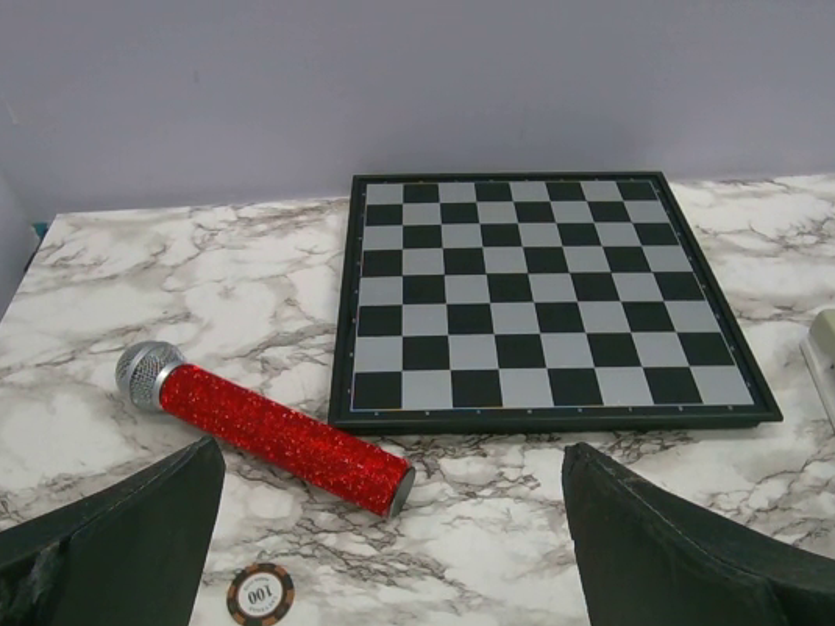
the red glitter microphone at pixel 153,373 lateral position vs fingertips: Left 177 mm.
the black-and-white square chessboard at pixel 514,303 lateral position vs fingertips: Right 86 mm.
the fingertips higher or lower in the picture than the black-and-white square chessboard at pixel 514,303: Lower.
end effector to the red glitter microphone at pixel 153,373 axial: 196 mm.
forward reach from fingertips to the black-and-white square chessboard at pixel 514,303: 287 mm.
